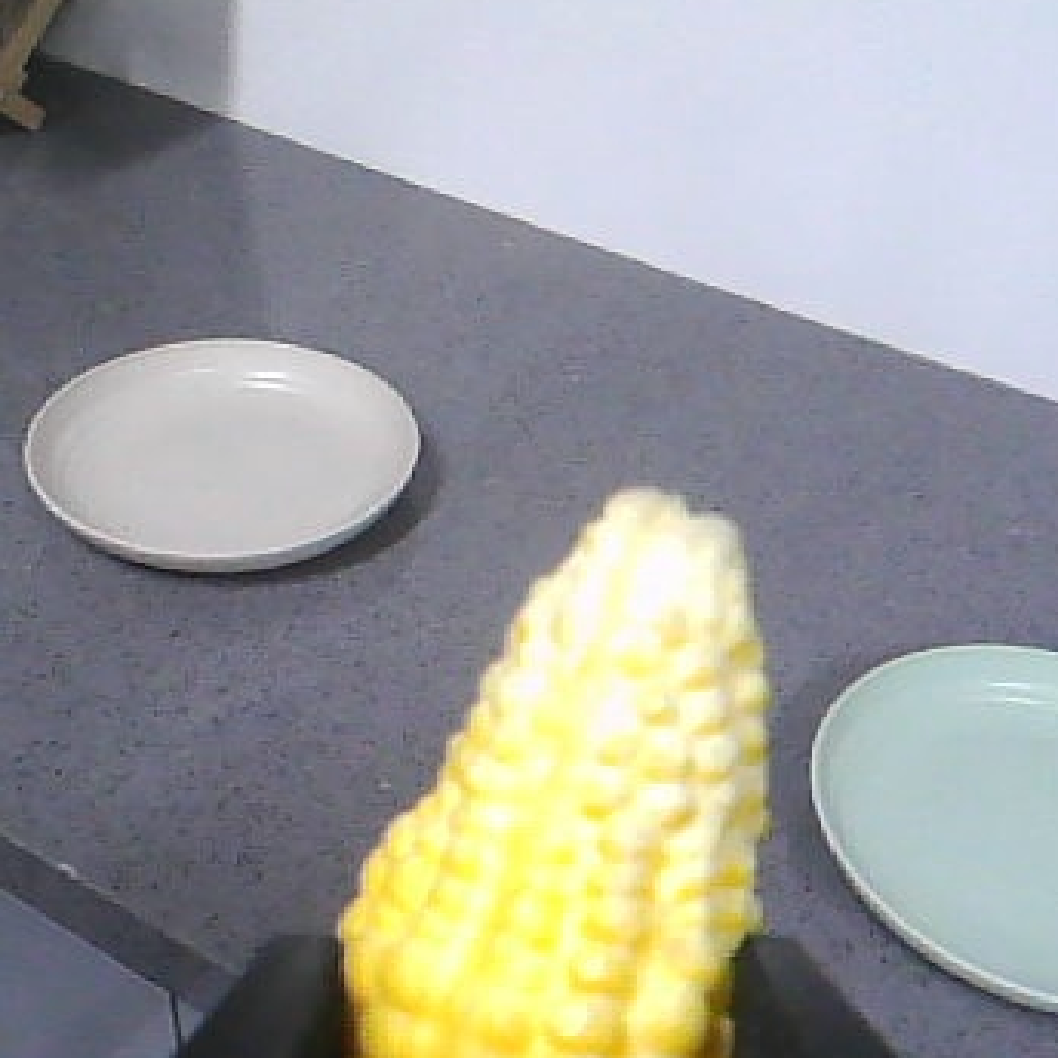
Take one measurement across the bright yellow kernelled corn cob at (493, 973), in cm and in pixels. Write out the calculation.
Actual size ≈ 2.7 cm
Endpoints: (349, 969), (727, 982)
Size in pixels = √((727 − 349)² + (982 − 969)²) = 378 px
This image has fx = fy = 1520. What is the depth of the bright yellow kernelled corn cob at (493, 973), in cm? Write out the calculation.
Distance = focal length × actual size / size in pixels = 1520 × 2.7 / 378 = 10.9 cm
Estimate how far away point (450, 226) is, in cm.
103.5
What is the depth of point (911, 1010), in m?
0.572
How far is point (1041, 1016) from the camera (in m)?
0.574
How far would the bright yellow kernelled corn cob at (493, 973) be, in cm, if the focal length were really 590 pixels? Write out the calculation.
Distance = focal length × actual size / size in pixels = 590 × 2.7 / 378 = 4.2 cm
